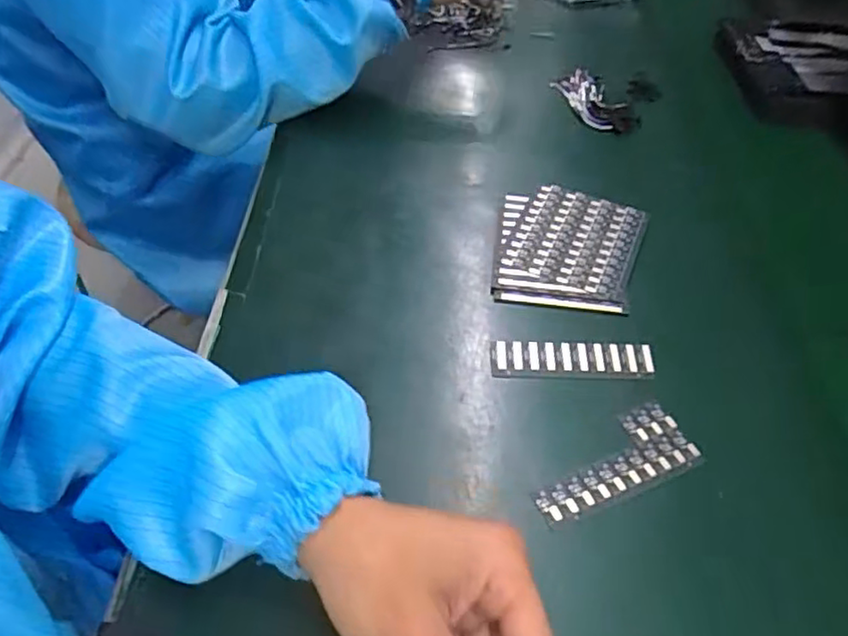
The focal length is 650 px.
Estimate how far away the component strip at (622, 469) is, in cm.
36.1
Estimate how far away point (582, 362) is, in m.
0.40
